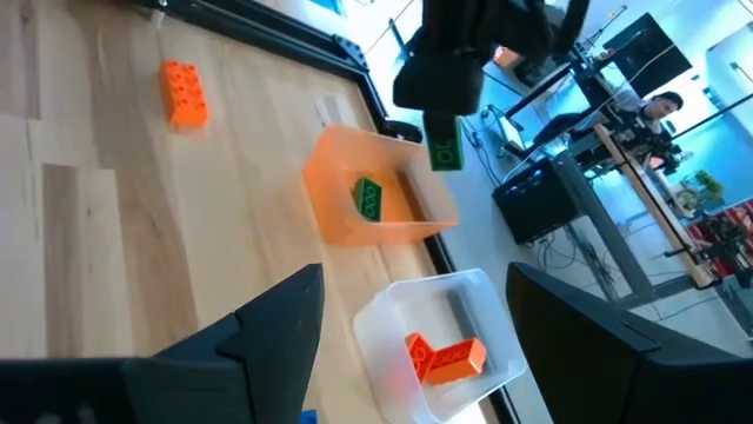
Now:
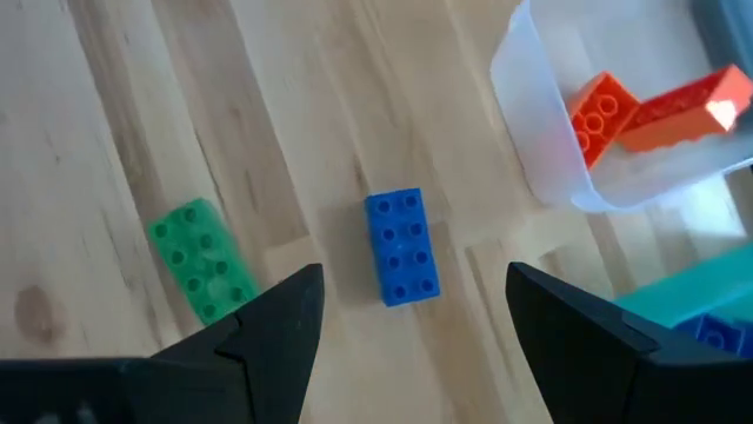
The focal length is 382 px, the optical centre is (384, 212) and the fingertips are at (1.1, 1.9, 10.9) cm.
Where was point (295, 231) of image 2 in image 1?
out of view
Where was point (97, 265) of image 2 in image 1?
out of view
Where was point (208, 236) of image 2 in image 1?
out of view
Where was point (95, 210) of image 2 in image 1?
out of view
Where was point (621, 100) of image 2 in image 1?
[427, 351]
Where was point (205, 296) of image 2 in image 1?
out of view
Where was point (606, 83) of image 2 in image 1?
[419, 339]
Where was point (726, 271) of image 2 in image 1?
out of view
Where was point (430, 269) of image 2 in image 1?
out of view
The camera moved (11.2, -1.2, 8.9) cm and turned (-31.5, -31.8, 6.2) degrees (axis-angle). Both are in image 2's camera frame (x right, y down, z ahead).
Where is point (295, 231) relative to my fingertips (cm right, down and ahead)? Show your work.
Match in image 1: out of view, so can't triangulate
Depth ≈ 22.8 cm
Right of the camera = (x - centre x) * depth / focal length = (295 - 384) * 22.8 / 382 = -5.3 cm
Down from the camera = (y - centre y) * depth / focal length = (231 - 212) * 22.8 / 382 = 1.1 cm
Offset = (right, down, depth) - fingertips = (-5.3, 1.1, 22.8) - (1.1, 1.9, 10.9) = (-6.4, -0.8, 11.9) cm
Would the fingertips close on that exact spot? no
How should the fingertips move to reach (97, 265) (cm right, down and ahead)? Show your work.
Match in image 1: out of view, so can't triangulate
Depth ≈ 20.9 cm
Right of the camera ≈ -16.0 cm
Down from the camera ≈ 3.0 cm
Offset = (right, down, depth) - fingertips = (-16.0, 3.0, 20.9) - (1.1, 1.9, 10.9) = (-17.1, 1.1, 10.0) cm
Would the fingertips close on that exact spot? no
